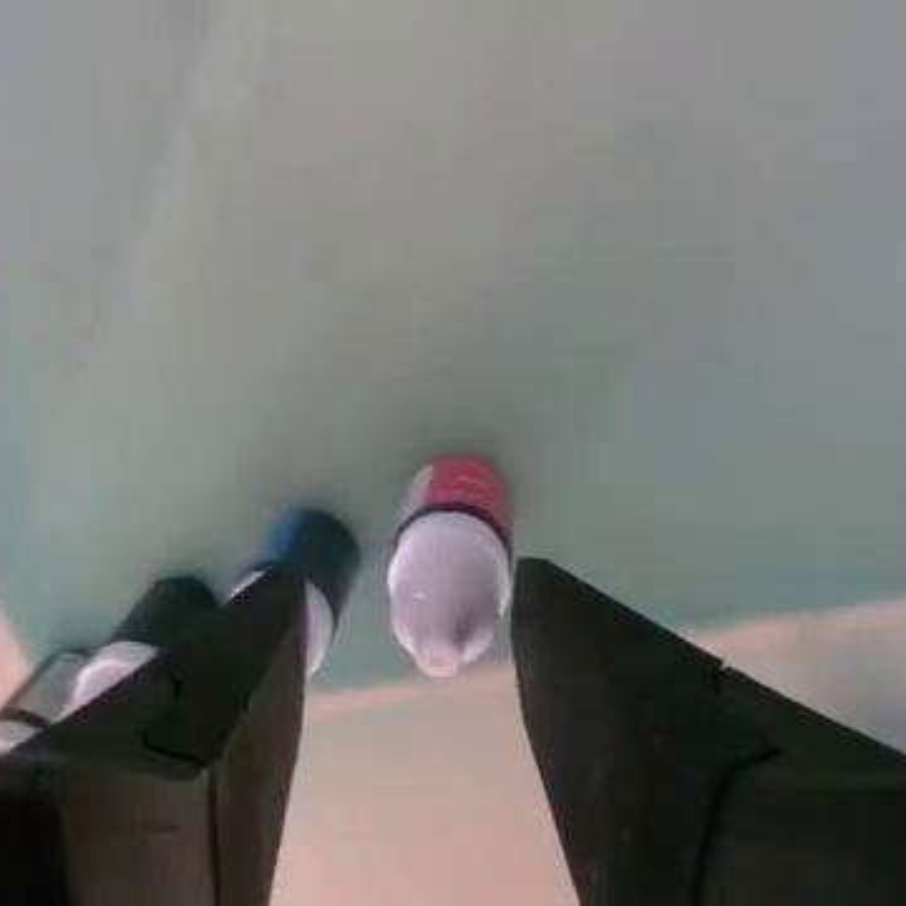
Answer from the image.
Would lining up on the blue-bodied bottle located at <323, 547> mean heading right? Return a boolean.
false
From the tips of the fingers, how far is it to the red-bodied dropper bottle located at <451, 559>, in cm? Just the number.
1.0
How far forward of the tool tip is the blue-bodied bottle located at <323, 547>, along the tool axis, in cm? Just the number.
3.6
